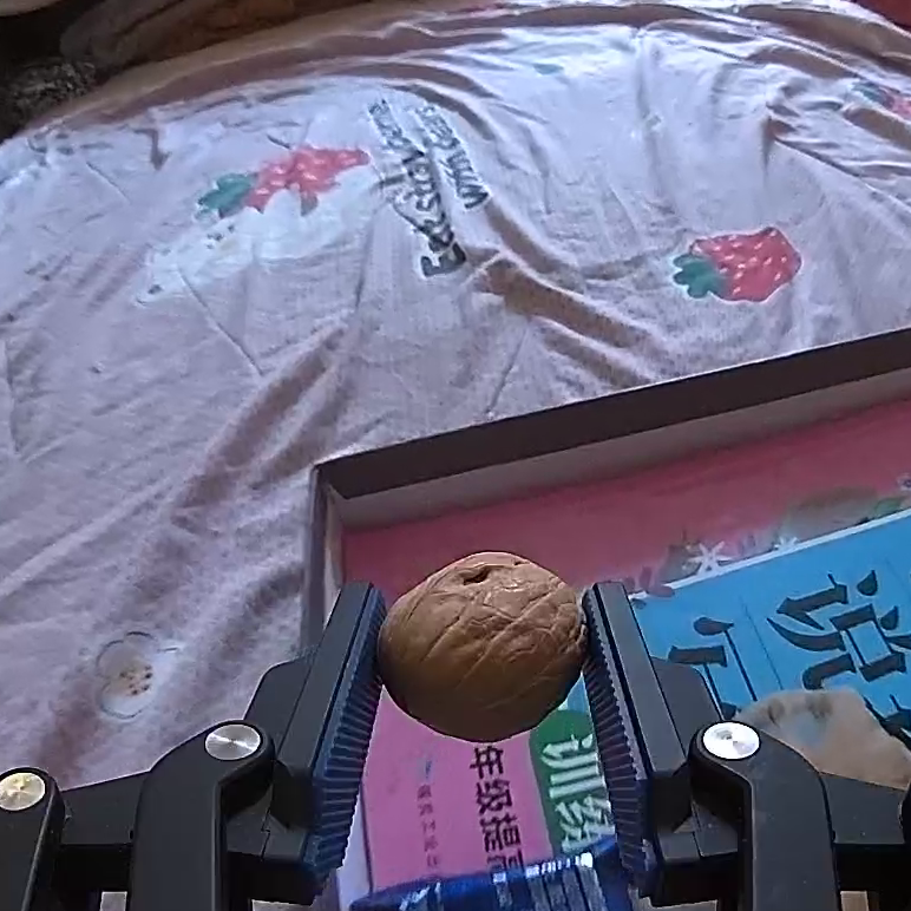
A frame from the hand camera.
* **closer: the bed at (382,266) or the walnut at (482,642):** the walnut
* **d(the tray at (690,393), the walnut at (482,642)):** 160 millimetres
* **the walnut at (482,642) width, estimated:** 30 millimetres
* **measured depth of the tray at (690,393):** 240 millimetres
